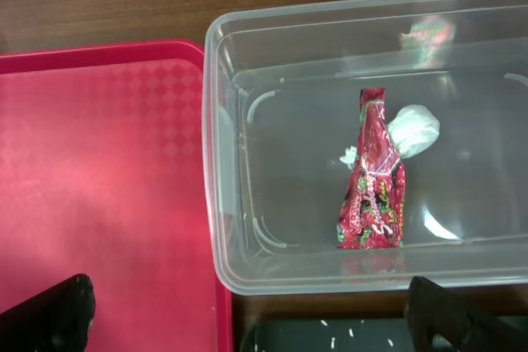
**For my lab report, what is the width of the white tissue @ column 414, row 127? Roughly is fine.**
About 4cm.

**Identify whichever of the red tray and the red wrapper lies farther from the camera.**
The red tray.

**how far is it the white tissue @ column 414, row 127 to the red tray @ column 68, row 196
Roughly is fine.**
About 32cm.

